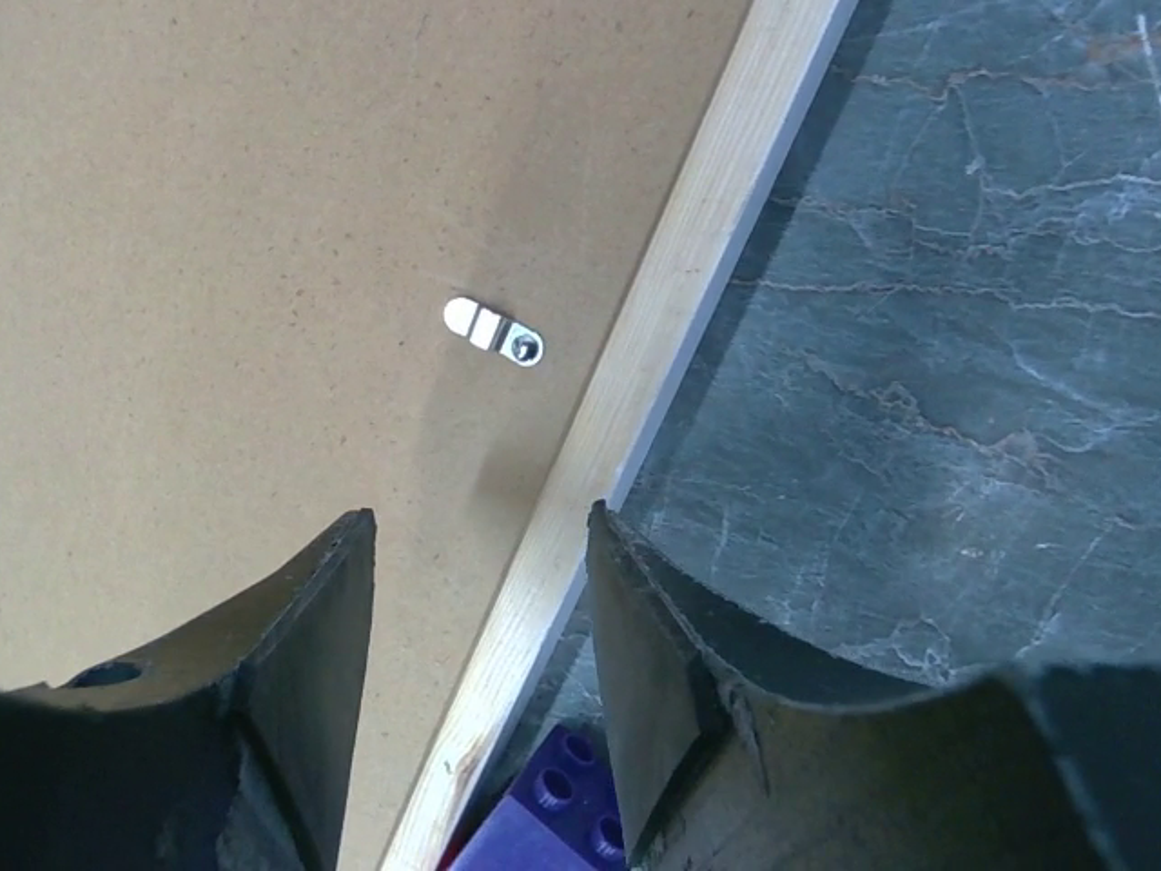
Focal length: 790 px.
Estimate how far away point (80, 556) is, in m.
0.254
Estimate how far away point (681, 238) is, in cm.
15.0
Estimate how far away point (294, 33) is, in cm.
17.8
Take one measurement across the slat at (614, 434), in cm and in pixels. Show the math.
Physical size ≈ 1.7 cm
Opposite edges: (573, 416), (646, 448)
Size in the image = √((646 - 573)² + (448 - 416)²) = 80 px
